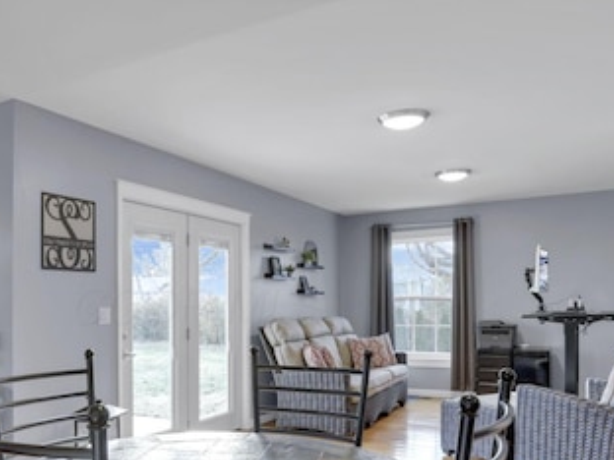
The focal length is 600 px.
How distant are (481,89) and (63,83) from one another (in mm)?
2273

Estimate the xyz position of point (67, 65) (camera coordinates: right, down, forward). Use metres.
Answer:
(-1.19, -0.81, 2.90)

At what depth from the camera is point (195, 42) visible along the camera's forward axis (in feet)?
9.21

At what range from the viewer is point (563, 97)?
3869 millimetres

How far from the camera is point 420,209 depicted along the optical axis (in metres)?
7.86

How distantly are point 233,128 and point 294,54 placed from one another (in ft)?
3.69

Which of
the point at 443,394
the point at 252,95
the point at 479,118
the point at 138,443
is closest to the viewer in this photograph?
the point at 138,443

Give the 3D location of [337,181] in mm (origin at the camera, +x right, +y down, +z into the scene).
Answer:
(244, -435, 5937)

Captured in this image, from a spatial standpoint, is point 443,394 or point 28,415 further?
point 443,394

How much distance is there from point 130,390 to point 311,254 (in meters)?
3.41

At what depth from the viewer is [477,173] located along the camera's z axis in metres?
5.89

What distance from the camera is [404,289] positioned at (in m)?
7.95

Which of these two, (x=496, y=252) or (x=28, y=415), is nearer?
(x=28, y=415)

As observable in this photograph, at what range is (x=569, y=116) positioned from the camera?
4273 millimetres

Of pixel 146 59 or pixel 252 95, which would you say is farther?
pixel 252 95

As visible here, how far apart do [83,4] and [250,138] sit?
6.42 ft

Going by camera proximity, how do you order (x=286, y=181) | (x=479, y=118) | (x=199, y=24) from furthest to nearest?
1. (x=286, y=181)
2. (x=479, y=118)
3. (x=199, y=24)

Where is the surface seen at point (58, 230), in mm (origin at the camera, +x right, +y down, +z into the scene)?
(-1488, -1, 3385)

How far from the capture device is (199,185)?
487 cm

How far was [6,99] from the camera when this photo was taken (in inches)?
128

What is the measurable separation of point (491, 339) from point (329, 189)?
2606 millimetres

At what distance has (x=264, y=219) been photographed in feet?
19.6

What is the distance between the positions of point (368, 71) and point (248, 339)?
2.93 m
